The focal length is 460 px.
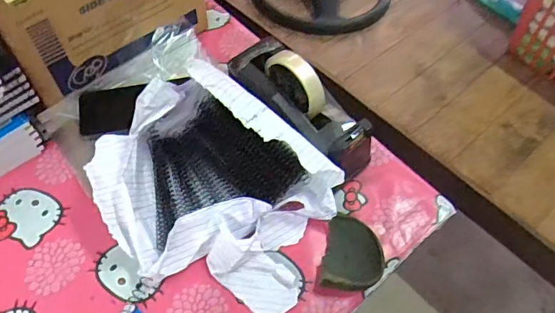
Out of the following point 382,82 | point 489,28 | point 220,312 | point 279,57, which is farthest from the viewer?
point 489,28

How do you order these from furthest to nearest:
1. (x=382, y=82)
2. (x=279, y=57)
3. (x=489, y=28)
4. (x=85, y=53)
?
(x=489, y=28) → (x=382, y=82) → (x=85, y=53) → (x=279, y=57)

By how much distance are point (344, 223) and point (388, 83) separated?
612mm

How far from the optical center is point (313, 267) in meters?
0.543

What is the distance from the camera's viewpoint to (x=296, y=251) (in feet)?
1.819

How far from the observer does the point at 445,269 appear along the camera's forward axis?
1456mm

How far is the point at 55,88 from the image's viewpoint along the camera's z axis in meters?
0.623

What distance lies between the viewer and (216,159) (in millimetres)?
617

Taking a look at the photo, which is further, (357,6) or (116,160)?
(357,6)

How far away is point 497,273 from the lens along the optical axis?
1.317m

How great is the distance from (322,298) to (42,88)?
17.66 inches

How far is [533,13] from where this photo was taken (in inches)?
41.66

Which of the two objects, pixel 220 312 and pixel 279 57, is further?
pixel 279 57

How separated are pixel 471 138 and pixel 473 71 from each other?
0.674 feet

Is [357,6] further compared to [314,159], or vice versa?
[357,6]

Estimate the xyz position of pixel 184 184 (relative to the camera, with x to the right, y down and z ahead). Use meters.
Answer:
(-0.120, 0.035, 0.597)

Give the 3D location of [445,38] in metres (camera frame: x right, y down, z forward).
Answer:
(0.437, -0.305, 1.205)

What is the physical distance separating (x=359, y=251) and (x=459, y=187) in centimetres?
60.1

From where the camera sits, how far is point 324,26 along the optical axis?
3.984 feet

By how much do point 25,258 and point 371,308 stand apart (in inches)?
34.67

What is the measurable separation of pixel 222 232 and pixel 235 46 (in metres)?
0.332

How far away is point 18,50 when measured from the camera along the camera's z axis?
1.843 ft

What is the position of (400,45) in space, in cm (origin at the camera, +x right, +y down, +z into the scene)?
(31.7, -28.6, 119.5)
